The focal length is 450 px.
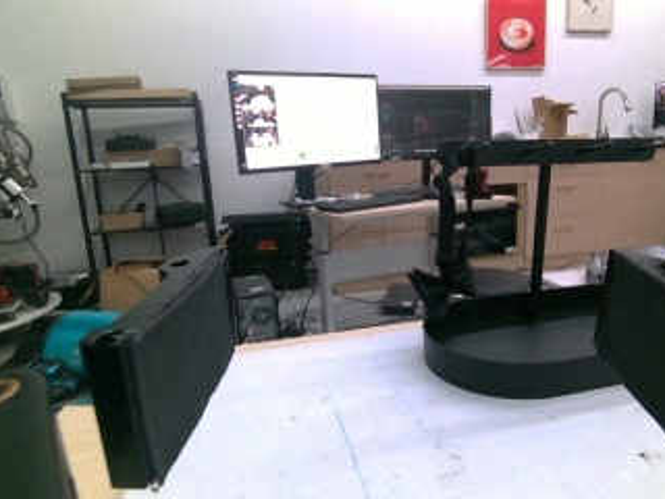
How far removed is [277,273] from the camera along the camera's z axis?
291.3 cm

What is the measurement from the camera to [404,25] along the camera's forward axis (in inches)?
121.39

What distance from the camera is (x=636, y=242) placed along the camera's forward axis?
303.5 cm

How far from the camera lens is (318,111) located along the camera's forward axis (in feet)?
5.781

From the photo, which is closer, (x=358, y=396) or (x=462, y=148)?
(x=358, y=396)

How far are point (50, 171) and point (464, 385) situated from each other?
3193 mm

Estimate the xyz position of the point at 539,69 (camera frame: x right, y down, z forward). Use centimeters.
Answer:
(156.8, -136.3, 328.3)

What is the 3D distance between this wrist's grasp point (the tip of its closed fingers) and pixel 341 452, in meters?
0.218

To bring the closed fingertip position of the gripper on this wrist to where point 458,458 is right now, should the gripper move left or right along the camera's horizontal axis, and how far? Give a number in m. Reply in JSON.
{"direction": "right", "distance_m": 0.059}

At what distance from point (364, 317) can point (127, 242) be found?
5.491 feet

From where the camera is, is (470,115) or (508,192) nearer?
(470,115)

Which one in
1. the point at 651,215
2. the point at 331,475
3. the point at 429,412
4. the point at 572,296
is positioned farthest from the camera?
the point at 651,215

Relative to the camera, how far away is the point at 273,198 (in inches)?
124.12

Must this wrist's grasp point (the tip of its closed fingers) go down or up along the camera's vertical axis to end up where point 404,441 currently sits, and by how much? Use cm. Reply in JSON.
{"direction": "down", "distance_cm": 12.0}

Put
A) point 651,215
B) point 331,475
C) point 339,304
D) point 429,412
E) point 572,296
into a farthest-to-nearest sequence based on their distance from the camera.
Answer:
1. point 651,215
2. point 339,304
3. point 572,296
4. point 429,412
5. point 331,475

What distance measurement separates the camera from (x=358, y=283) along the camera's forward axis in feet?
9.102

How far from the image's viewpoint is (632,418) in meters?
0.296

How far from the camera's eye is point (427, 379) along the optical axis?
37.5cm

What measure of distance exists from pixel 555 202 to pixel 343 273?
5.681ft

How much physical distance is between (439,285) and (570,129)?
3546mm

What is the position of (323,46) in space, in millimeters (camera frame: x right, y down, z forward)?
(-56, -1354, 3023)

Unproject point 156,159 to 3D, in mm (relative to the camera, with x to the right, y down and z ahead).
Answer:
(-1045, -543, 2799)

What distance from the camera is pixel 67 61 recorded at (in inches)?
111.83

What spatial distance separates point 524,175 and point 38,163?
3018 millimetres

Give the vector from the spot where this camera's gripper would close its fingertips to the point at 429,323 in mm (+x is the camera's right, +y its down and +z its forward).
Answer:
(76, 65, 325)

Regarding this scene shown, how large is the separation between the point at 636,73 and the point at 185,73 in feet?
11.079
